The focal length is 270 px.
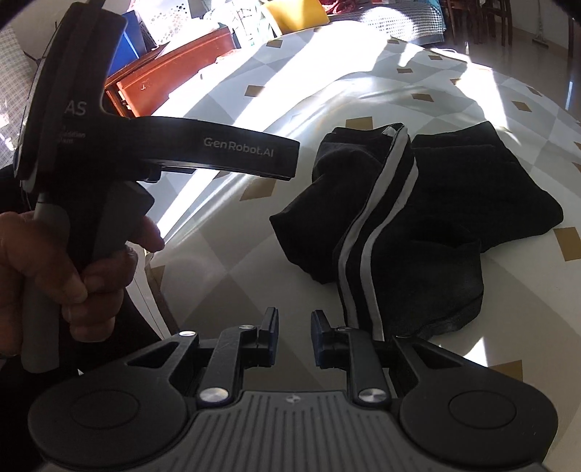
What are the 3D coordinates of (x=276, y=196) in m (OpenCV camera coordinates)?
(-0.019, -0.065, 0.315)

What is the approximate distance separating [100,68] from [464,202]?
276mm

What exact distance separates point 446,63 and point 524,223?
0.677m

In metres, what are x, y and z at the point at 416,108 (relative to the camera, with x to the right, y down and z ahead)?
(0.209, -0.244, 0.376)

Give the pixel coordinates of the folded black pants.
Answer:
(417, 218)

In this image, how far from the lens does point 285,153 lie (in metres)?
0.119

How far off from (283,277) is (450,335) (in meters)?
0.153

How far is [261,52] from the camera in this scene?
24.05 inches

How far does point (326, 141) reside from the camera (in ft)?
0.895

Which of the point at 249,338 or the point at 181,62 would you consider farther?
the point at 181,62

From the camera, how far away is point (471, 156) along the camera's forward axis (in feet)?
0.780

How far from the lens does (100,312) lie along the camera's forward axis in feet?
0.383

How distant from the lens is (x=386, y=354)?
0.083 m

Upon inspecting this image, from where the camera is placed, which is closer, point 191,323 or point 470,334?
point 470,334

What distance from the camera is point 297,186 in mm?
316

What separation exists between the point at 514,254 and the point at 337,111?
363 mm

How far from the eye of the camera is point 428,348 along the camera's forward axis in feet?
0.253
